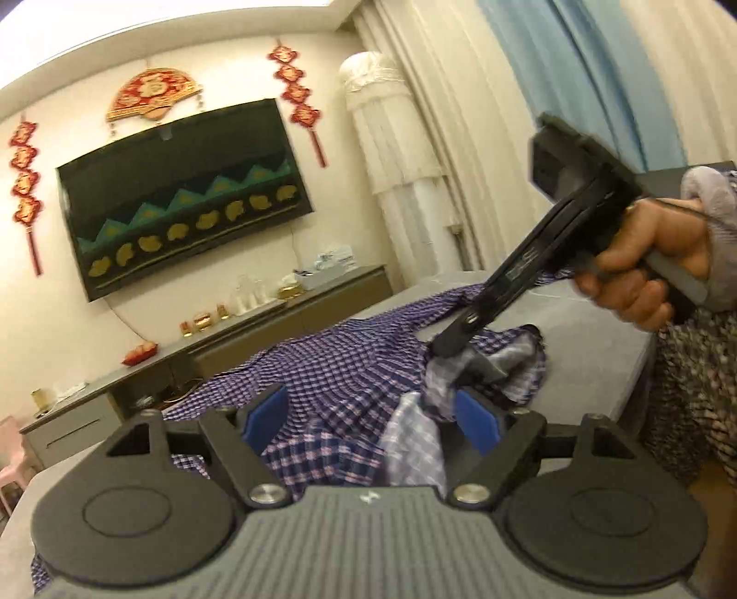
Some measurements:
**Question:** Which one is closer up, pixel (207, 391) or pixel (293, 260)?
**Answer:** Pixel (207, 391)

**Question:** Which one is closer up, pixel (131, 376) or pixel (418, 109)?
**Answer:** Pixel (131, 376)

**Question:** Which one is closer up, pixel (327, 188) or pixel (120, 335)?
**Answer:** Pixel (120, 335)

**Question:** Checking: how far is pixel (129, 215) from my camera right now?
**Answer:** 142 centimeters

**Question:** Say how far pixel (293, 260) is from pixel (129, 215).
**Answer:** 102 centimeters

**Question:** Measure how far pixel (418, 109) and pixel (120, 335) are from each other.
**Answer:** 223 centimeters

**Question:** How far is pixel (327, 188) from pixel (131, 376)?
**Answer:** 160 centimeters

